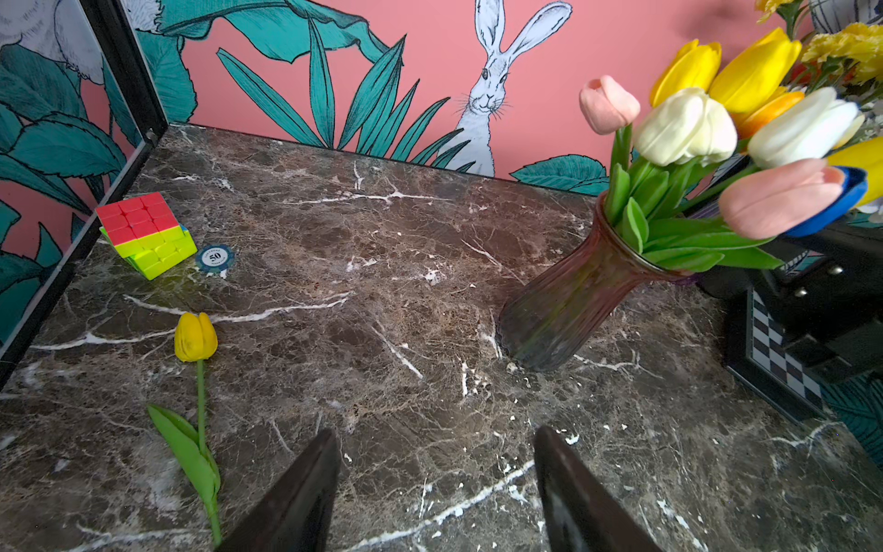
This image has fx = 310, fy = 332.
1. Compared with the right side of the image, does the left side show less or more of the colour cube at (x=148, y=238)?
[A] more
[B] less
A
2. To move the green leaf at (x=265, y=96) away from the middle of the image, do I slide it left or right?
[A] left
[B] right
A
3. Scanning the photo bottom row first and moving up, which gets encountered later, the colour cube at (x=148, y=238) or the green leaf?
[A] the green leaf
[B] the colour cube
A
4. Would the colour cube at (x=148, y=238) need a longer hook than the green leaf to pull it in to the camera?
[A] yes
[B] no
B
